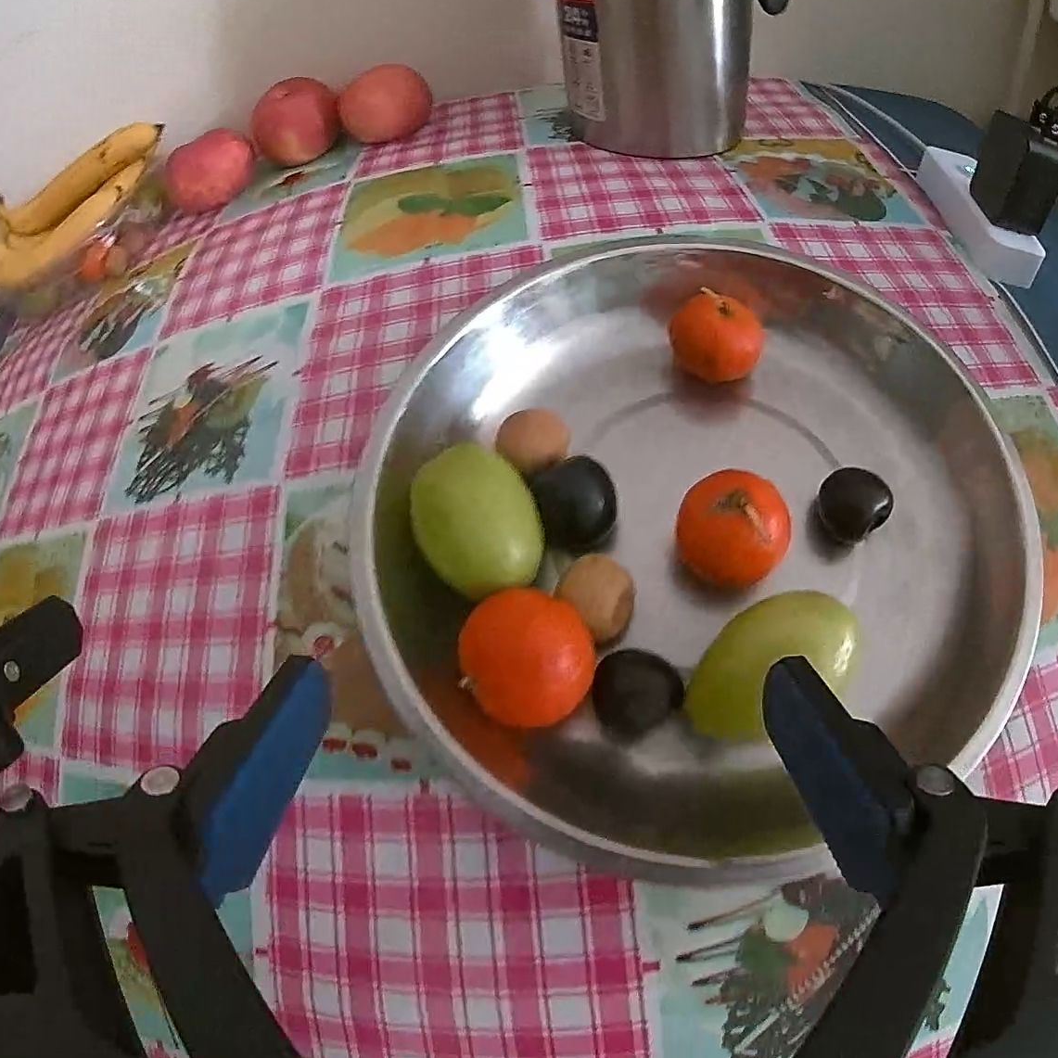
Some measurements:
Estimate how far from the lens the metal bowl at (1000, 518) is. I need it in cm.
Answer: approximately 15.1cm
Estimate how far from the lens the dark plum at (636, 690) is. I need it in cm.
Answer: approximately 15.2cm
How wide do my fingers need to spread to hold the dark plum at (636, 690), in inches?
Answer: approximately 1.0in
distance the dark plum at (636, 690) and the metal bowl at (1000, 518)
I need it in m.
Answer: approximately 0.141m
